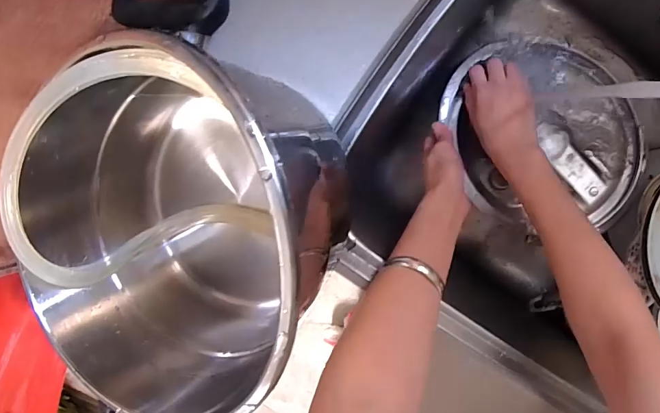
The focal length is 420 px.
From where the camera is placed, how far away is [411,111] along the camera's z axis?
1.594 feet

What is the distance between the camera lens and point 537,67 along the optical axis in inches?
18.04

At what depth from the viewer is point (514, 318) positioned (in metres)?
0.433

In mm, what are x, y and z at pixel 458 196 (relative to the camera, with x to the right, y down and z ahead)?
(123, -11, 393)

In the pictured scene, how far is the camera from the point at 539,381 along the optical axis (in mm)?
348

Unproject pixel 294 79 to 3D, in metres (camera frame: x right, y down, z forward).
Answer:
(-0.034, -0.106, 0.345)

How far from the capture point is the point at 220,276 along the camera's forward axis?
37.8 cm

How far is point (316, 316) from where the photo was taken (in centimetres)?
37.8

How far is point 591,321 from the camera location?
28.1 cm

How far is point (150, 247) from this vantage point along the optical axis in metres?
0.373

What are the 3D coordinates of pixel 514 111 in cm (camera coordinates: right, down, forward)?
(18.5, -10.4, 39.9)

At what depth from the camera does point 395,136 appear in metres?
0.496
